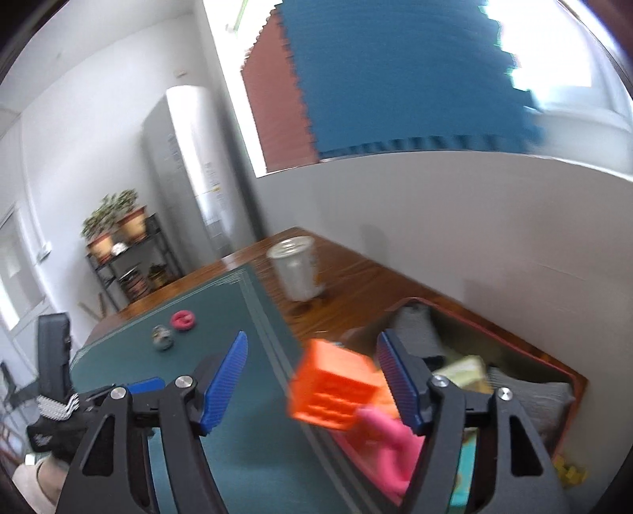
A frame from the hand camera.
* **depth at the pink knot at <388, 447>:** 13.4 centimetres
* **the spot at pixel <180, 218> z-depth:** 142.7 centimetres
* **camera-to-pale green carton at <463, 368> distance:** 14.6 centimetres
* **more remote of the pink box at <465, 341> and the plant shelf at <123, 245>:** the plant shelf
